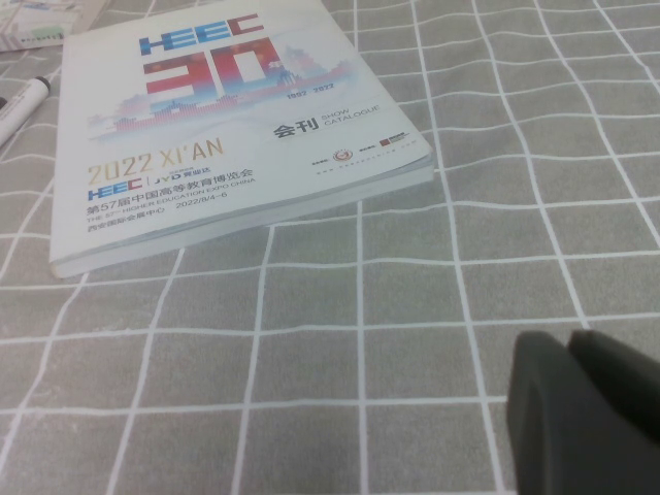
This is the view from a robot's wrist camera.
(1) Tell me the distance from the viewpoint to the spot at pixel (556,134).
[1] 14 in [2] 22 in [3] 35 in [4] 57 in
Solution: [1]
(2) What's the range from the camera to the spot at pixel (173,205)?
[1] 6 in [2] 13 in
Solution: [2]
(3) In this picture, how far from the camera is the spot at pixel (452,295)?
[1] 11 in [2] 16 in
Solution: [1]
(4) quick check: the spot at pixel (387,88) or the spot at pixel (242,271) closer to cam?
[1] the spot at pixel (387,88) [2] the spot at pixel (242,271)
Solution: [2]
(5) From the viewpoint of this shot, is the spot at pixel (169,116) under 30 in away?
[1] Yes [2] No
Solution: [1]
(6) What's the distance to the spot at pixel (533,129) from the camera position?
[1] 8 in [2] 14 in
Solution: [2]
